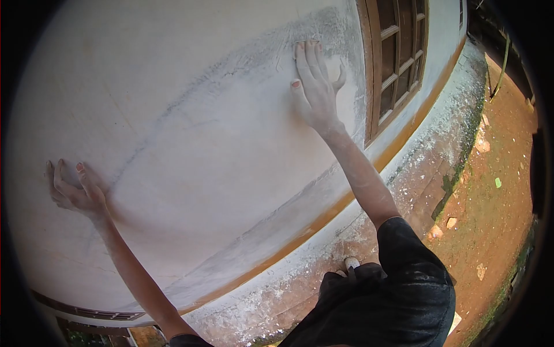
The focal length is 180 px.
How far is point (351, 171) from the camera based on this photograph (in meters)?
0.342

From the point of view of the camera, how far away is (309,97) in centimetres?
29.0

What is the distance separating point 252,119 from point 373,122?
0.586m

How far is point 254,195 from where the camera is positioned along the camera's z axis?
0.489 metres

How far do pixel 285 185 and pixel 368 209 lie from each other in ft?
0.881

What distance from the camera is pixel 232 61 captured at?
0.218 m

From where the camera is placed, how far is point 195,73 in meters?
0.200

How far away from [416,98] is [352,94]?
0.895 metres

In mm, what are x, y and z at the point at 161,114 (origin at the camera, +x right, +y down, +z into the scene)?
(-168, -87, 210)

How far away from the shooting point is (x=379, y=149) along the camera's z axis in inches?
36.61

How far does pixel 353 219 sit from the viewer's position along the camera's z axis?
1.395 metres

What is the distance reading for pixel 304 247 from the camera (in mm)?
1463

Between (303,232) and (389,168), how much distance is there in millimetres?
1025

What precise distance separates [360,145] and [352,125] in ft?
0.673

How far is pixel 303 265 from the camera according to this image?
1411 mm

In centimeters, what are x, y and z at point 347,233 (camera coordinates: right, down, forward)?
(61.8, 51.2, 137.4)

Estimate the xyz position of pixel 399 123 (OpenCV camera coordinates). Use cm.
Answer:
(78.8, -32.2, 88.7)
